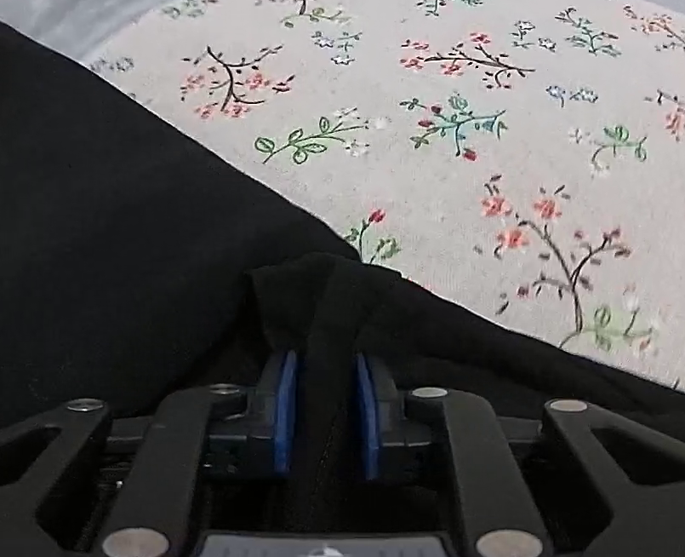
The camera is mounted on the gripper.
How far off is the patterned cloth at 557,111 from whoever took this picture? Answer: 25.4 cm
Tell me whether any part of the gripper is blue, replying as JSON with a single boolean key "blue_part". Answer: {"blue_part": true}
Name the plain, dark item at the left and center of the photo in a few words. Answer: a piece of black fabric
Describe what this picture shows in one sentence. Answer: A gripper with blue-lined fingers is closing around a fold of black fabric, which lies over a pale surface patterned with flowers and leafy sprigs.
